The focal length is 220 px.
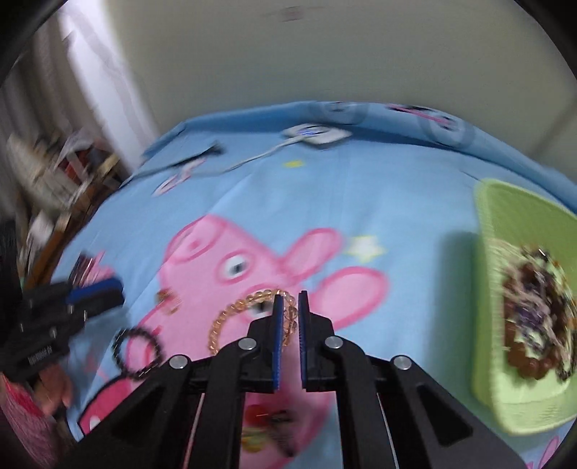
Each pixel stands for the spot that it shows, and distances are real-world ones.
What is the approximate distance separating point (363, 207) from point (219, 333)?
0.524 feet

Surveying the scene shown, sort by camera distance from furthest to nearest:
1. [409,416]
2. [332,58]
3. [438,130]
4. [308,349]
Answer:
[332,58] > [438,130] > [308,349] > [409,416]

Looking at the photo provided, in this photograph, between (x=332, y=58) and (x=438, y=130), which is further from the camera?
(x=332, y=58)

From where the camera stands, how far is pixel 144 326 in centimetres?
16.3

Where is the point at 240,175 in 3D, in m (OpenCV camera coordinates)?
(-0.065, -0.092, 0.275)

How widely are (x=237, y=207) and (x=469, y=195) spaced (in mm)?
251

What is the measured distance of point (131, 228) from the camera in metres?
0.270

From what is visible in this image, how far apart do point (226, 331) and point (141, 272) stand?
5.44 inches

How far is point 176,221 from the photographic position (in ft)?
0.807

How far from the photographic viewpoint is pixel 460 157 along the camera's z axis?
0.198 metres

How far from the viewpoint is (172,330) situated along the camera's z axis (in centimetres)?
15.6

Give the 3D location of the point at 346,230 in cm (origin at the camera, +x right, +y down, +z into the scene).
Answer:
(4.7, -1.2, 17.9)

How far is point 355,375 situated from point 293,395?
0.236 feet

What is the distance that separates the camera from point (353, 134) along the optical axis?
281 mm

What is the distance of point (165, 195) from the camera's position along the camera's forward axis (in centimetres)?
30.0

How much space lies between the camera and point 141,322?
165 millimetres

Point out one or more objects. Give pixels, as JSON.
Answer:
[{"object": "green basket", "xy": [483, 325]}, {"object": "amber bead bracelet", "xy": [230, 313]}]

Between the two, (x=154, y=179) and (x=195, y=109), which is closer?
(x=154, y=179)
